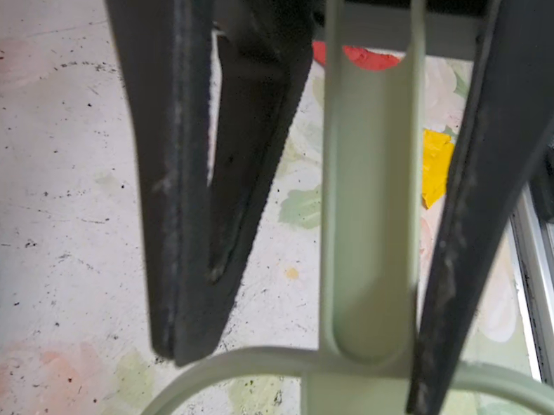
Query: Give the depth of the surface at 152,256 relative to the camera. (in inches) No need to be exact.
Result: 3
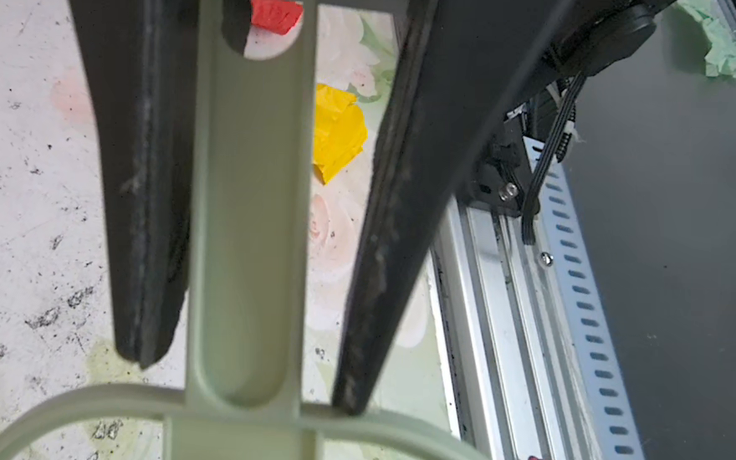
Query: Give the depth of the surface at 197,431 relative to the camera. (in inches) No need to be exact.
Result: 3
